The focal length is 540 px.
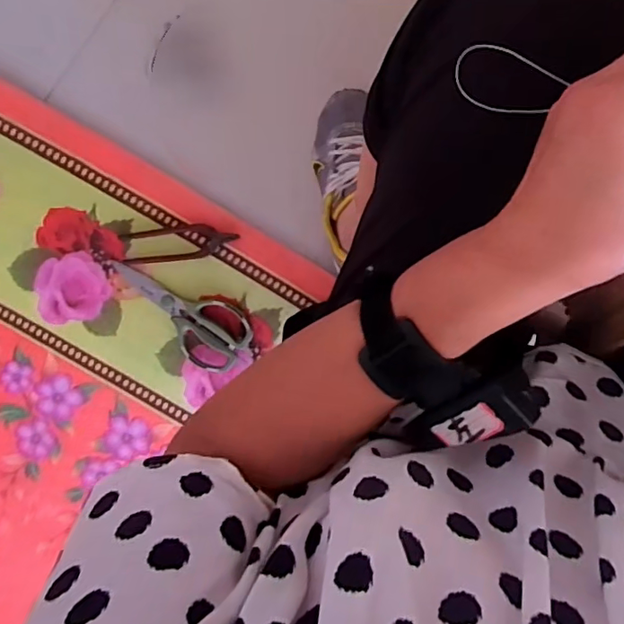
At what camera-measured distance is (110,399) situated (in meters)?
0.809

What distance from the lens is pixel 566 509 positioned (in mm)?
298

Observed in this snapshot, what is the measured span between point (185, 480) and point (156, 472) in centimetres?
1.9

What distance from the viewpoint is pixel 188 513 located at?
28.2cm

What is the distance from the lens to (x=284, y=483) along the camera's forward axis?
31.7 cm

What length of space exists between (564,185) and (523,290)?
0.050 metres

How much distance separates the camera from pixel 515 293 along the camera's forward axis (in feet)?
0.763

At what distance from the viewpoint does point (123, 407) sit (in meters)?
0.810

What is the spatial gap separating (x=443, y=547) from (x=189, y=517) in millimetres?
120

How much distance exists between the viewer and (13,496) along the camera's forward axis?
86.2 centimetres

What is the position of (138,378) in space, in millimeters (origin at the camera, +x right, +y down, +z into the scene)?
(-238, 86, 809)

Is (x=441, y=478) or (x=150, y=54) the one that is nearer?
(x=441, y=478)

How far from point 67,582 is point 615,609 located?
23.6 centimetres

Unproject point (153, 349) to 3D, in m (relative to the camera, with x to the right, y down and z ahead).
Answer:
(-0.216, 0.046, 0.792)

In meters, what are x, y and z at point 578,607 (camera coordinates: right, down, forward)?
(0.118, 0.128, 0.245)

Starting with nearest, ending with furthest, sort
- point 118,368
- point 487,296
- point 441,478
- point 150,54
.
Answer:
1. point 487,296
2. point 441,478
3. point 150,54
4. point 118,368

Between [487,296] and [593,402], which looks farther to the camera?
[593,402]

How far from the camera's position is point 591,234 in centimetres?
20.5

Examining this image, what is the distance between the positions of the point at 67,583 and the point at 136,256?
0.564 m

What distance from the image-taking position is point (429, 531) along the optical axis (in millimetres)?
256

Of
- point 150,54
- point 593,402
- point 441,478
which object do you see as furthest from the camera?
point 150,54

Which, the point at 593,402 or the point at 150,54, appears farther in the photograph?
the point at 150,54

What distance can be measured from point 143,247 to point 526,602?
665mm
